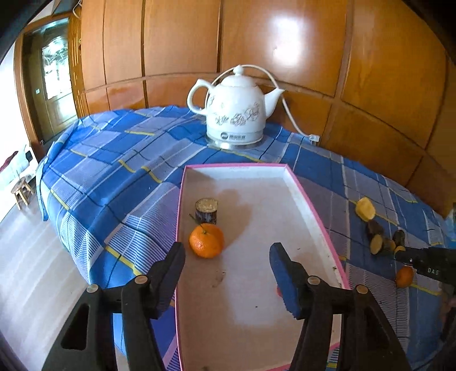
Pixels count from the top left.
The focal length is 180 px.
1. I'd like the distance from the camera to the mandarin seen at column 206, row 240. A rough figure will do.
19 centimeters
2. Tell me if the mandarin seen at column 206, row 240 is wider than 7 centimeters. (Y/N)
N
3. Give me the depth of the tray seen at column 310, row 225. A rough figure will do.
23 centimeters
